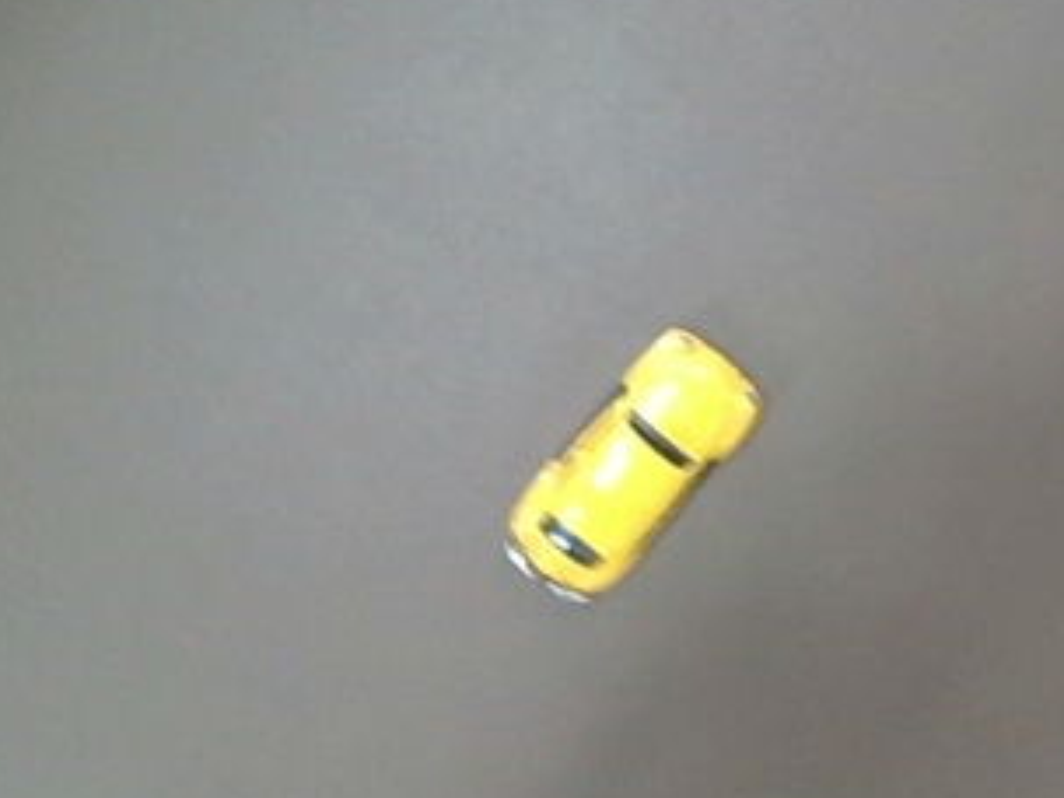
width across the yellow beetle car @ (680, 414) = 4.5 centimeters
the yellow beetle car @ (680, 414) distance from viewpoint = 49.3 centimeters
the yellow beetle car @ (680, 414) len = 10.7 centimeters
